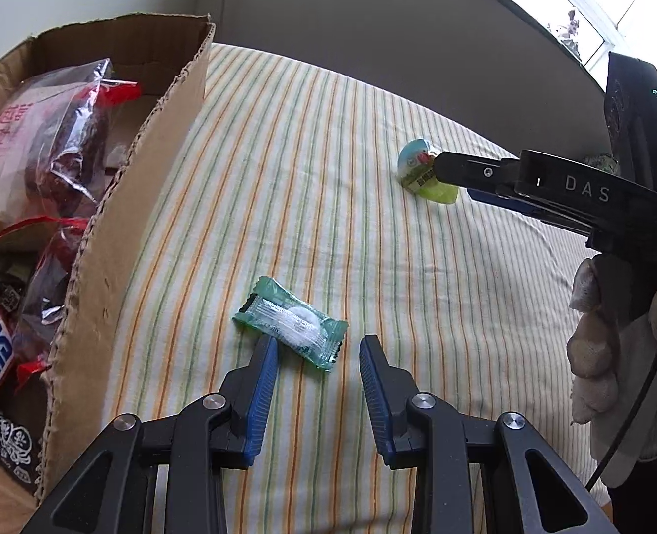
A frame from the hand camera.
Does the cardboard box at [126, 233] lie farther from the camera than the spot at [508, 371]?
no
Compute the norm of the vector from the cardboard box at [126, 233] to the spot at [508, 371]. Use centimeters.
approximately 21.8 cm
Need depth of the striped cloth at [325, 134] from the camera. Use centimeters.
approximately 20.3 cm
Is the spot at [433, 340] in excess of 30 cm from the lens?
no
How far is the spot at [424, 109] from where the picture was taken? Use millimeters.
approximately 277 mm
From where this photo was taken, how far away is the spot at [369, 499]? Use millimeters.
approximately 107 mm
